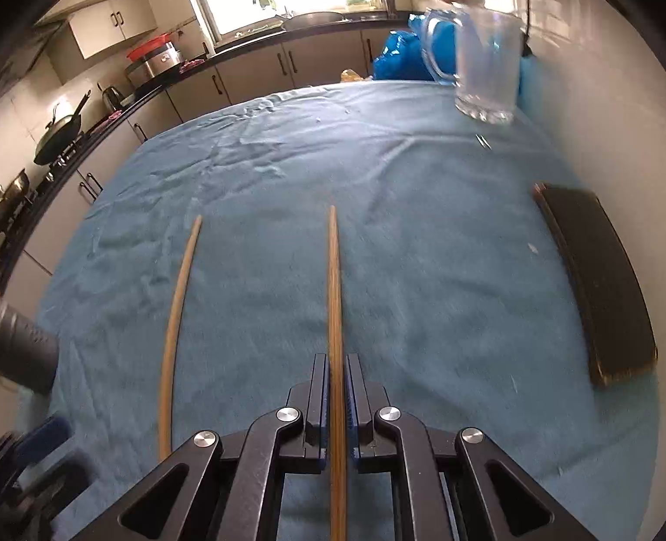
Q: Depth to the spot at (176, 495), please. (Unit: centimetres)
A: 4.4
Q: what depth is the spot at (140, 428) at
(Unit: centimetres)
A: 11.7
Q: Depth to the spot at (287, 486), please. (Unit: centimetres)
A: 9.5
